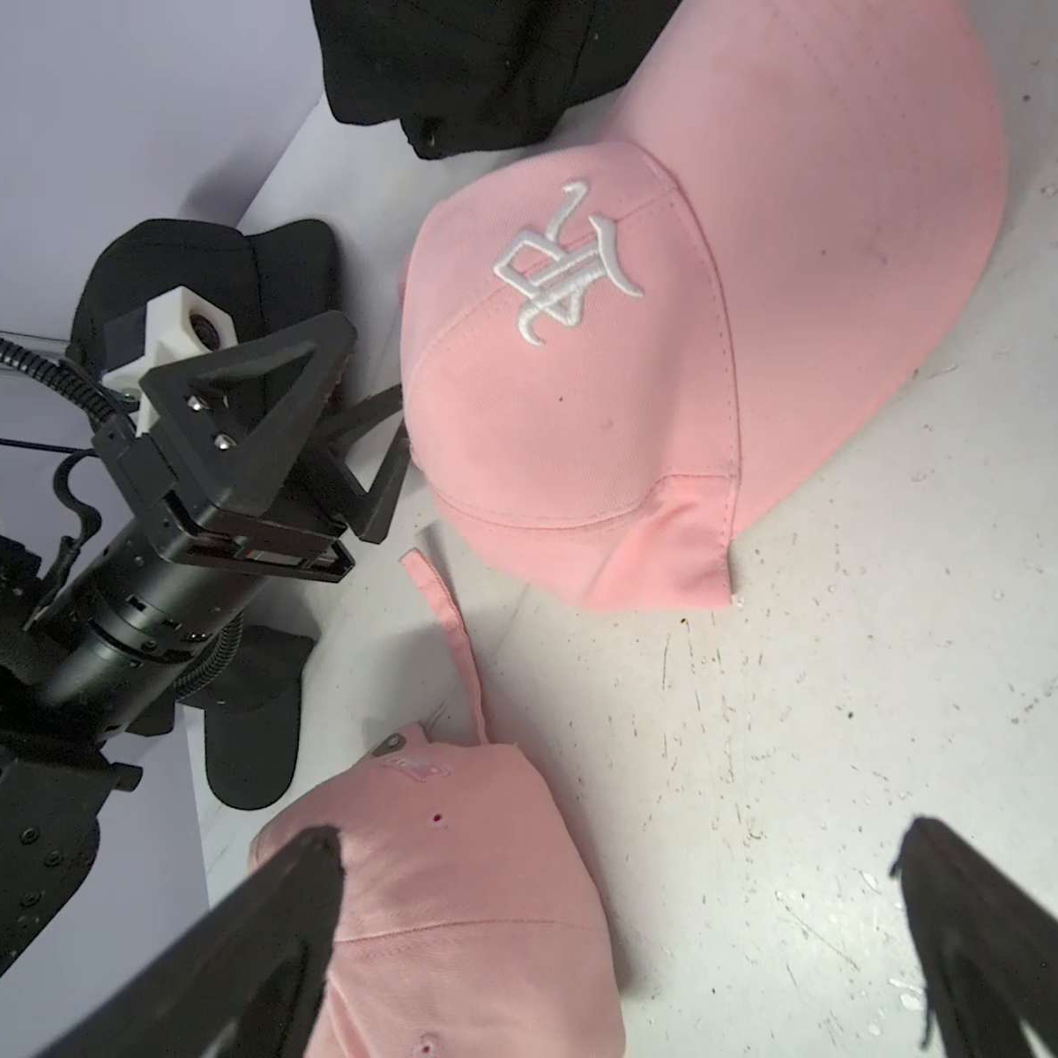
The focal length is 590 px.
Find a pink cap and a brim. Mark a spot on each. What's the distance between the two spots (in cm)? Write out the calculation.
Pink cap: pixel (686, 292), depth ~ 17.2 cm
Brim: pixel (815, 115), depth ~ 15.8 cm
Difference in the image plane ~ 5.1 cm
Depth difference = 17.2 - 15.8 = 1.4 cm
Straight-line distance = sqrt(difference in the image plane**2 + depth difference**2) = sqrt(5.1**2 + 1.4**2) = 5.3 cm
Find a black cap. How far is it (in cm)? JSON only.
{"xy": [474, 71], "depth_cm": 24.4}
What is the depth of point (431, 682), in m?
0.359
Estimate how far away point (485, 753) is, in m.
0.288
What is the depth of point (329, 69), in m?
0.266
